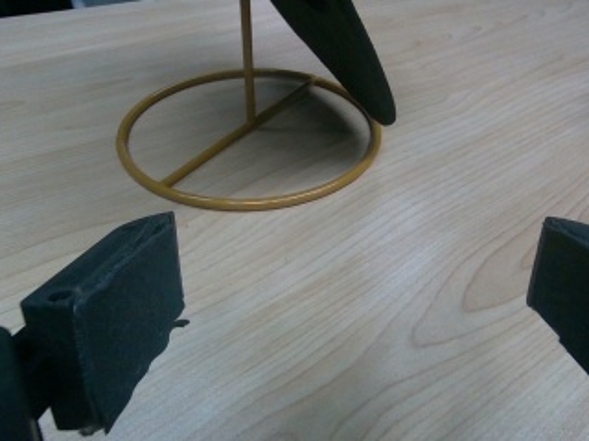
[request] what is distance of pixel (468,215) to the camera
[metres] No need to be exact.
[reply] 0.19 m
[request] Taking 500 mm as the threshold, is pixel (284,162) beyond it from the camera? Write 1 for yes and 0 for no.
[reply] 0
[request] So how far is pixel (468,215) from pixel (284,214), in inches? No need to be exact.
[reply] 4 in
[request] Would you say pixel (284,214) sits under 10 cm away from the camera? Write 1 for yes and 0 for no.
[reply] 0
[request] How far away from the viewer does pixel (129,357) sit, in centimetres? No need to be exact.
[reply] 7 cm
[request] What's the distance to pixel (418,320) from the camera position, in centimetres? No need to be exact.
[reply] 15 cm
